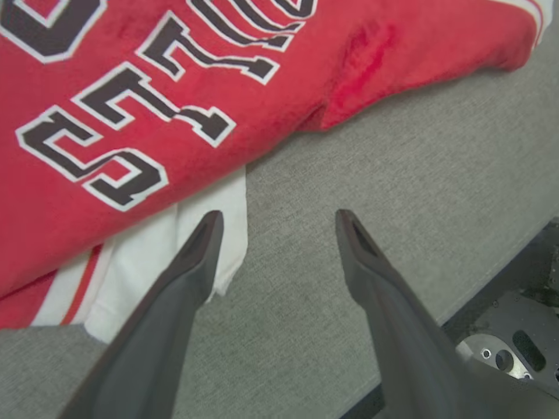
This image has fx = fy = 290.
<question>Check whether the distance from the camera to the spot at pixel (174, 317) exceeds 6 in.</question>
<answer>no</answer>
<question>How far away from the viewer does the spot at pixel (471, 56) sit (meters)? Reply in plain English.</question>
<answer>The spot at pixel (471, 56) has a depth from the camera of 0.15 m.</answer>
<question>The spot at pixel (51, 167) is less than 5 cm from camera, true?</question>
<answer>no</answer>
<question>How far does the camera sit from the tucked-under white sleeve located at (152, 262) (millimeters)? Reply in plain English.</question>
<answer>The tucked-under white sleeve located at (152, 262) lies at roughly 134 mm from the camera.</answer>
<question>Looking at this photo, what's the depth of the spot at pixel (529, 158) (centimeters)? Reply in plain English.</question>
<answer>Relative to the camera, the spot at pixel (529, 158) sits at a depth of 18 cm.</answer>
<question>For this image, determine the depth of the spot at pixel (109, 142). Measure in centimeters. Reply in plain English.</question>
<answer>From where the picture was taken, the spot at pixel (109, 142) is about 12 cm away.</answer>
